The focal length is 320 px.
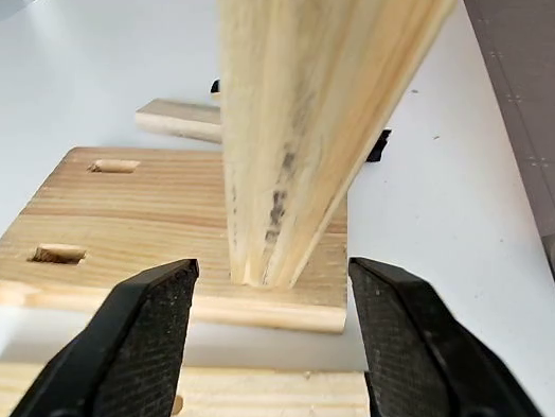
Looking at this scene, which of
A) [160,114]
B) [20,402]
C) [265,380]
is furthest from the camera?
[160,114]

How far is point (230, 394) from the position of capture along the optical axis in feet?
0.48

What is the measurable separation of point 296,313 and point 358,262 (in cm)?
9.4

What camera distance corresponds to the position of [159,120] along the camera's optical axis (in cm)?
33.7

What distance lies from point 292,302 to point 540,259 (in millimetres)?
189

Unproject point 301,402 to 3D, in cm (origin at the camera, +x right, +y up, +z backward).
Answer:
(1.1, -9.1, -14.3)

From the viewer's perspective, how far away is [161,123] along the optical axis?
0.34 m

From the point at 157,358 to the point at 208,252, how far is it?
0.14 m

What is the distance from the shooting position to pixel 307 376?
151mm

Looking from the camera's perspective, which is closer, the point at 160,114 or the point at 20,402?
the point at 20,402

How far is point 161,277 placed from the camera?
0.248ft

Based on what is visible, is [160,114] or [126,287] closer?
[126,287]

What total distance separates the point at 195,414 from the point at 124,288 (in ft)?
0.35

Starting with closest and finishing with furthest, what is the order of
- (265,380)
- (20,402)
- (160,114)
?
1. (20,402)
2. (265,380)
3. (160,114)

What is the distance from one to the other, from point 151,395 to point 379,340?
5.4 centimetres

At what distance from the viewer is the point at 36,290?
19.1 cm

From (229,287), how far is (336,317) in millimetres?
64

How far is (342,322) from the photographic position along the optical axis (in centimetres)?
17.7

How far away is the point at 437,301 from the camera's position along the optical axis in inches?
2.58

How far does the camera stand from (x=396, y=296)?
6.8cm

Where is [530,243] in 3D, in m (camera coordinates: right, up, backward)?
(0.186, -0.027, -0.244)

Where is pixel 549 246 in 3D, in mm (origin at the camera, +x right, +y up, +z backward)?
(195, -28, -238)
